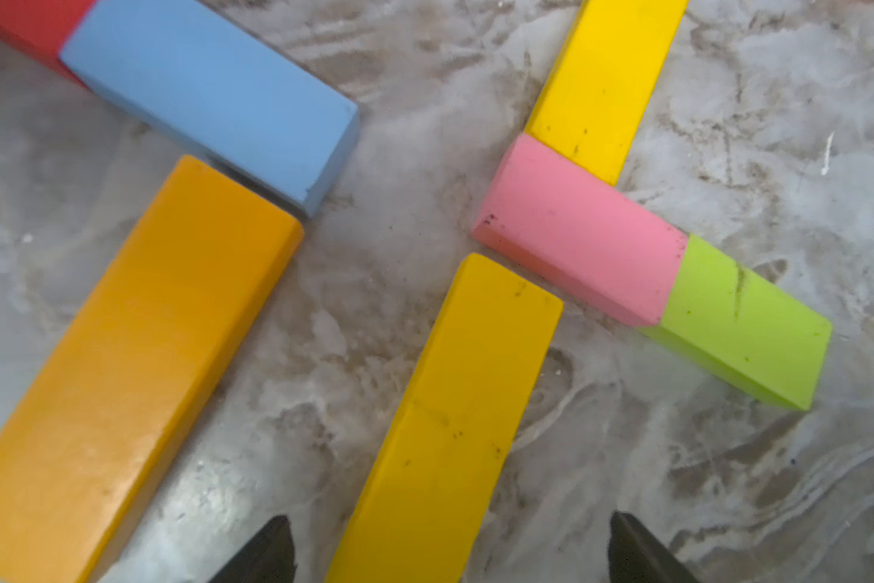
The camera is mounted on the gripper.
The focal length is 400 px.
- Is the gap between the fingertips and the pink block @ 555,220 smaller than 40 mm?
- no
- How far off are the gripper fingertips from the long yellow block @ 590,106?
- Something like 5 in.
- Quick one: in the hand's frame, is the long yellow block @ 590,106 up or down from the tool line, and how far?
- Move the gripper 3 in up.
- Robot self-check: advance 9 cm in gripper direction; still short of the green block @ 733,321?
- no
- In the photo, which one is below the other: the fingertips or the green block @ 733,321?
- In the photo, the fingertips are below the green block @ 733,321.
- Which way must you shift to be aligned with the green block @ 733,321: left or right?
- Right, as far as I can tell.
